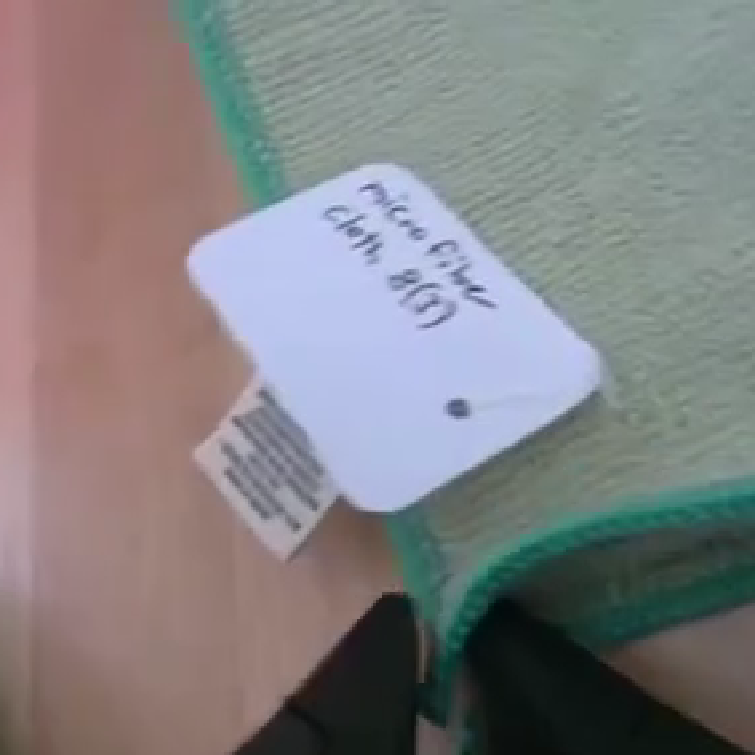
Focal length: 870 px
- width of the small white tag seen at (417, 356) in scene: 33 millimeters
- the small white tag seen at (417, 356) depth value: 106 millimeters
